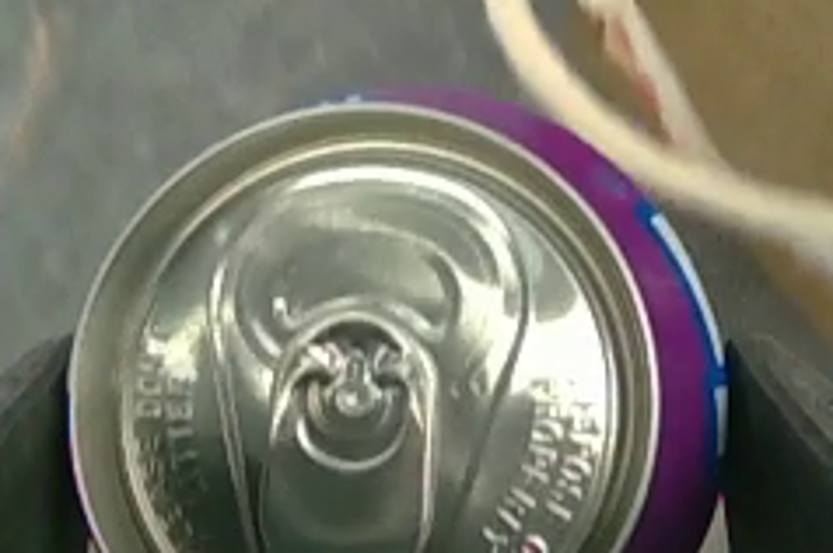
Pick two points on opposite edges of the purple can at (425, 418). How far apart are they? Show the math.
Real size ≈ 6.1 cm
Endpoints: (71, 418), (722, 418)
Size in the image = 722 - 71 = 651 px
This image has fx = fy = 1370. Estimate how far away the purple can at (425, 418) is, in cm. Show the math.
Distance = focal length · real size / size in the image = 1370 · 6.1 / 651 = 12.8 cm
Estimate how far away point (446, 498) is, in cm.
12.5
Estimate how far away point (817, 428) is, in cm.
11.2
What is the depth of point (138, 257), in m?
0.132
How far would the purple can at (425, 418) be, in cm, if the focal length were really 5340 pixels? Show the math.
Distance = focal length · real size / size in the image = 5340 · 6.1 / 651 = 50.0 cm
